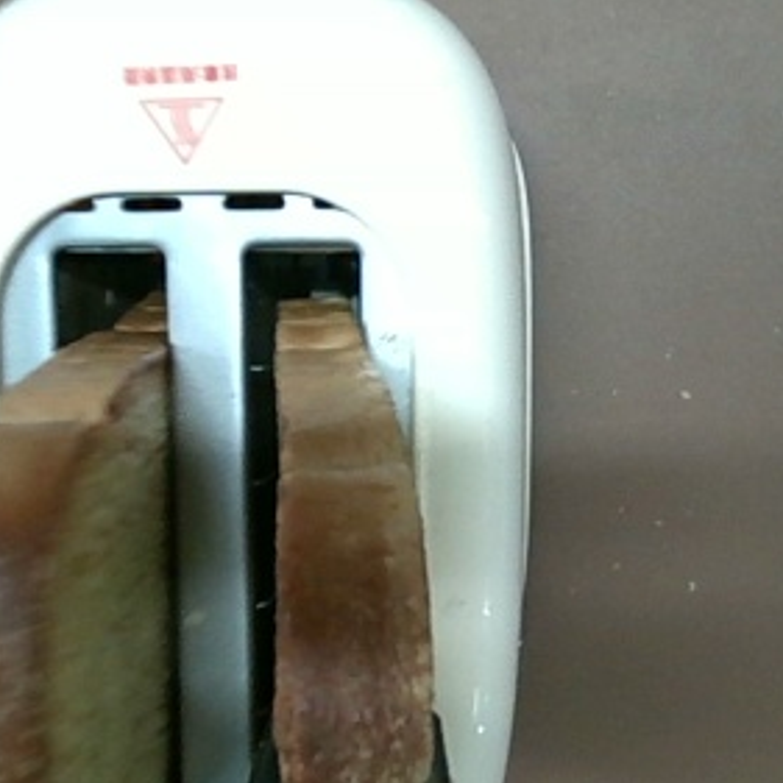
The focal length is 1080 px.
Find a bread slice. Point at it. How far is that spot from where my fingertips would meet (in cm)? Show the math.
Where the fingertips would meet: pixel (356, 773), depth ~ 16.4 cm
Bread slice: pixel (349, 639), depth ~ 12.7 cm
Forward = object depth - fingertip depth = 12.7 - 16.4 = -3.7 cm
Right of the fingertips ~ 0.2 cm
Down from the fingertips ~ -3.0 cm
Total distance = sqrt(forward**2 + right**2 + down**2) = sqrt((-3.7)**2 + 0.2**2 + (-3.0)**2) = 4.8 cm
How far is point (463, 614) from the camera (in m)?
0.224
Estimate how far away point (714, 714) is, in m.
0.384
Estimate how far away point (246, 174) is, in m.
0.218
